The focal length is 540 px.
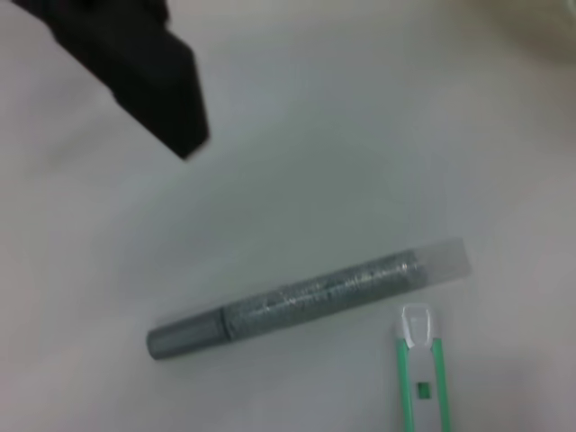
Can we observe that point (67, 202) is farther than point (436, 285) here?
Yes

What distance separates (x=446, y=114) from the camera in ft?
0.790

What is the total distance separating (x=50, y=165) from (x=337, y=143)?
0.465ft

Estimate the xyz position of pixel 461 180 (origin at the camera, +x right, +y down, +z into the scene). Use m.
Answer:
(0.070, -0.015, 0.229)

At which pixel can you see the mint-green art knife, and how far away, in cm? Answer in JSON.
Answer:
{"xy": [418, 377], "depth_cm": 20.2}

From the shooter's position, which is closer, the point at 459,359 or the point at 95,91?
the point at 459,359

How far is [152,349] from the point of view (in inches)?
8.62

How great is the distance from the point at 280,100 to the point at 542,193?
0.400 feet

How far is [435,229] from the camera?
223mm

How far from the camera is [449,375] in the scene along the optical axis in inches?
8.00

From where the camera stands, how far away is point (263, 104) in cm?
26.0

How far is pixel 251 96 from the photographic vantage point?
26.3 centimetres

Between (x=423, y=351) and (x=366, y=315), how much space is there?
2.5 cm

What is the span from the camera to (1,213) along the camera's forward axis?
266mm

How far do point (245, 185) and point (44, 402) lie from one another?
12.4 cm

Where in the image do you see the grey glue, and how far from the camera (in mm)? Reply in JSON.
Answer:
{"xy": [306, 292], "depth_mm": 214}

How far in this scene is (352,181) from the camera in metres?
0.238

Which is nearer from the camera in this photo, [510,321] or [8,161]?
[510,321]

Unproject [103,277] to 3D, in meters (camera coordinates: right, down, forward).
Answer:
(-0.084, 0.027, 0.243)
